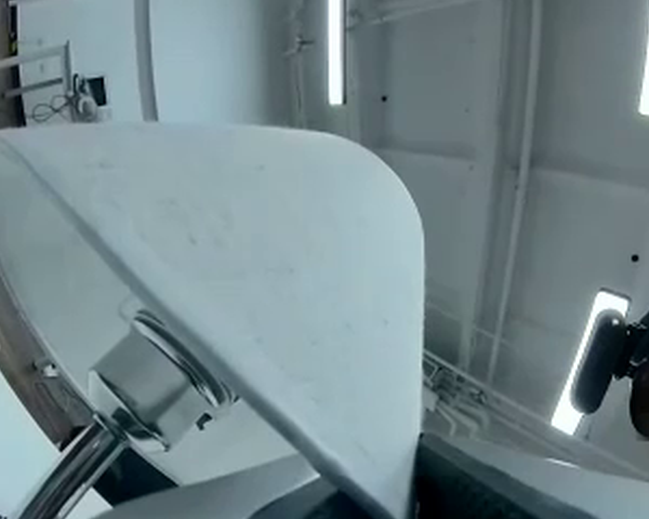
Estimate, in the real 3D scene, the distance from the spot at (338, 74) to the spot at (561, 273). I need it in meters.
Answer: 2.56 metres
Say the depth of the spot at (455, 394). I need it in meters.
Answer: 3.07 metres
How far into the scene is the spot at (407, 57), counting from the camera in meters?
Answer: 2.74 metres
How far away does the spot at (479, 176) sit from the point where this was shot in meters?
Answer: 2.40 metres
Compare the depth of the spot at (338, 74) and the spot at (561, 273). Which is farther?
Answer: the spot at (338, 74)
